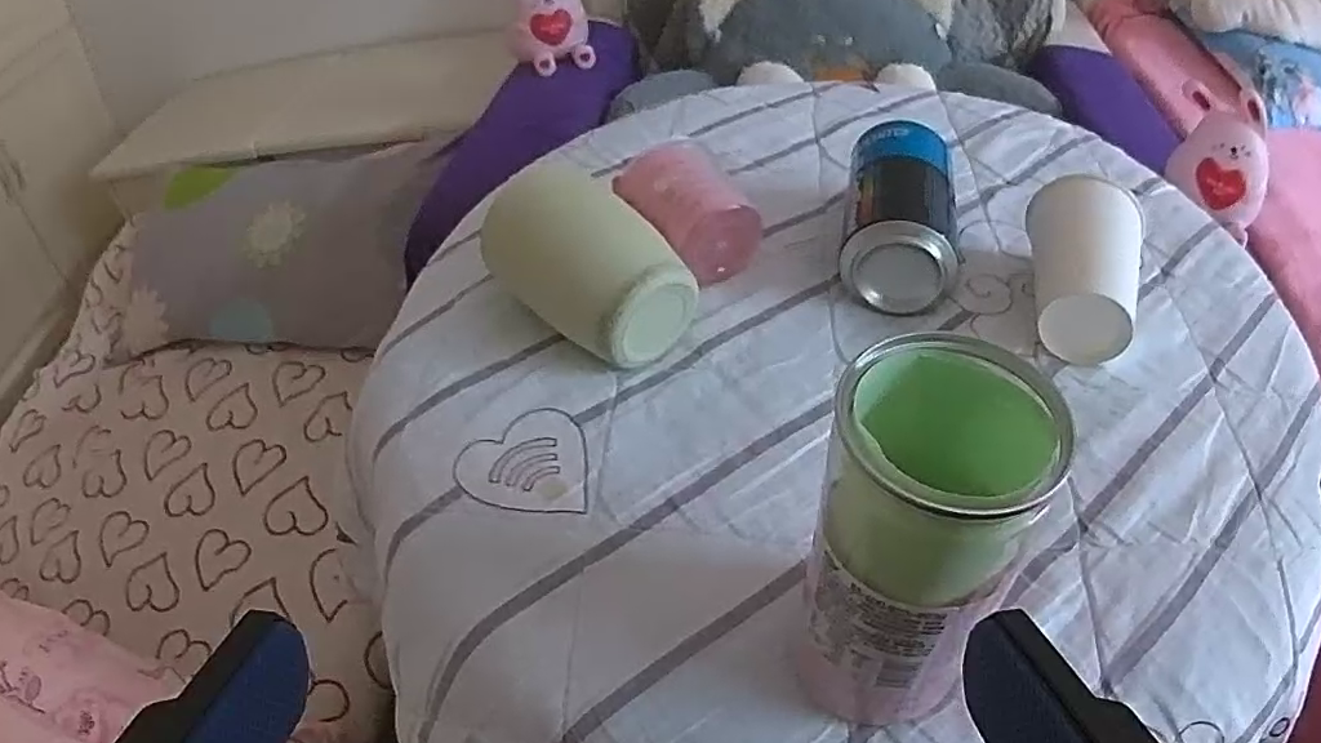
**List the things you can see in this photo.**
cups, cans, striped cloth, pillow, plush toys, gripper jaws

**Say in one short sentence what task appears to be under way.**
The gripper seems to be stacking or nesting cups and containers on the table.

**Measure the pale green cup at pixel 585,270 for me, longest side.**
A ruler laid along the pale green cup at pixel 585,270 would read about 12.5 centimetres.

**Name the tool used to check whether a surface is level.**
a spirit level

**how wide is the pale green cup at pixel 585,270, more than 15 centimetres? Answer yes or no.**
No.

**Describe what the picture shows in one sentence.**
A two-jawed gripper faces a round surface covered with a striped white cloth, where several cups and containers lie or stand, with a bed, a pillow and plush toys around it.

